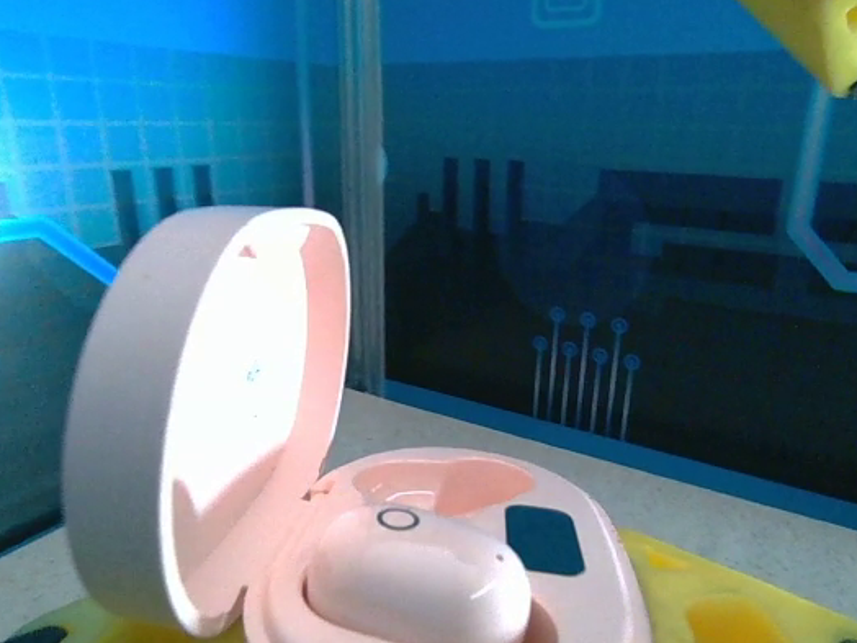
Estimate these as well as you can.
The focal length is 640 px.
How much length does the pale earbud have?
0.021 m

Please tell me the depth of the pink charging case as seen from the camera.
0.064 m

